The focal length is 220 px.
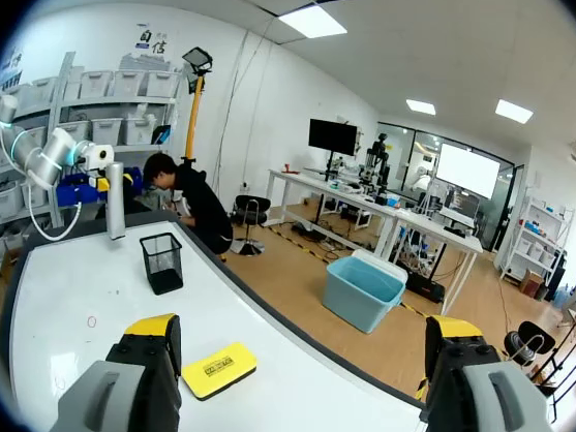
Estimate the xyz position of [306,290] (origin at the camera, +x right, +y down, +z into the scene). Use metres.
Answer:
(0.147, 0.610, 1.699)

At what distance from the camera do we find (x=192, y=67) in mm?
1444

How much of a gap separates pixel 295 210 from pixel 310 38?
276.5 cm

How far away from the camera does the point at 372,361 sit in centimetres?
105.0

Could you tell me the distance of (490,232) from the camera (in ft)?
11.630

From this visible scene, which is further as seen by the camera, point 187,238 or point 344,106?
point 344,106

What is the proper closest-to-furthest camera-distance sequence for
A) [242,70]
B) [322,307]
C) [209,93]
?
[322,307], [209,93], [242,70]

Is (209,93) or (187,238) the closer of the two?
(187,238)

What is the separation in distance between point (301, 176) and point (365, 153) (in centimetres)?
338.0

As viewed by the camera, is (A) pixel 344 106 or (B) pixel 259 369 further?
(A) pixel 344 106

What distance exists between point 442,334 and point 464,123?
5.309 meters

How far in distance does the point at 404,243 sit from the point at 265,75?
2983 mm

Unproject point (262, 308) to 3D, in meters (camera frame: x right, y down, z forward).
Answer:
(-0.054, 0.184, 0.406)

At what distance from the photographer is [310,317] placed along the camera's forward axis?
55.47 inches

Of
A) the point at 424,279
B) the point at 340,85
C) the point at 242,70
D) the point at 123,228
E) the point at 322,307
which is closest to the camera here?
the point at 123,228

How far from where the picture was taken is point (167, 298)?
368 mm

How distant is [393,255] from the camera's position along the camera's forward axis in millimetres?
2411

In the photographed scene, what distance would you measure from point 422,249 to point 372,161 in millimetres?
1675

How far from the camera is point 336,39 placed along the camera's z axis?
2.192m

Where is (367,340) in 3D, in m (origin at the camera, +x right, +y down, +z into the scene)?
(0.524, 0.837, 1.221)

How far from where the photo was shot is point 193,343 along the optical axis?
28.8 cm

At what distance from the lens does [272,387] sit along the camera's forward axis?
0.793ft

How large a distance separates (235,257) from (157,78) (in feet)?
6.034
